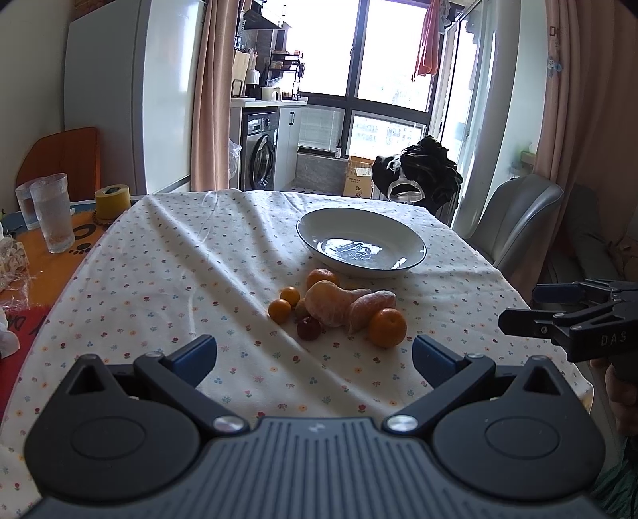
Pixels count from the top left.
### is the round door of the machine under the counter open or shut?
The round door is shut.

### If you stretched a string from the flowered tablecloth at (199, 279) straight to the empty white bowl at (319, 236), how long would it be?
20.9 centimetres

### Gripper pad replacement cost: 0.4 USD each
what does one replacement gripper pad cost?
One replacement gripper pad costs 0.4 USD.

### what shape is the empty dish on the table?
Oval or round, shallow

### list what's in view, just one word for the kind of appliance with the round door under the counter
Washer

